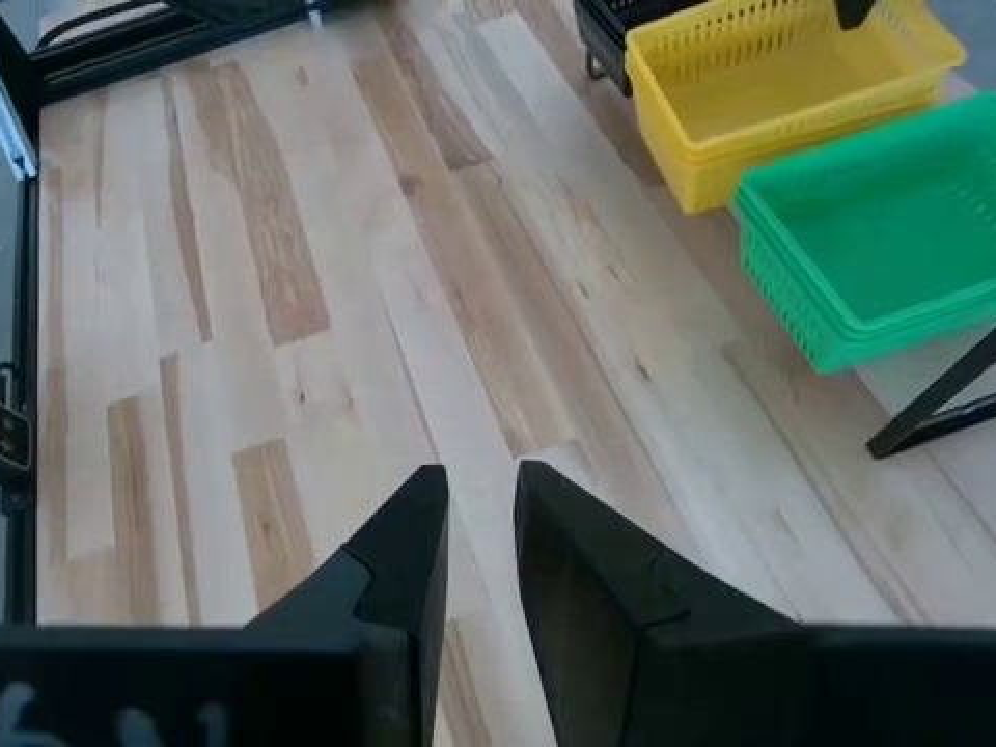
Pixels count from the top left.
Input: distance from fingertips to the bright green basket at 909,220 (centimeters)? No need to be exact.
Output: 43 centimeters
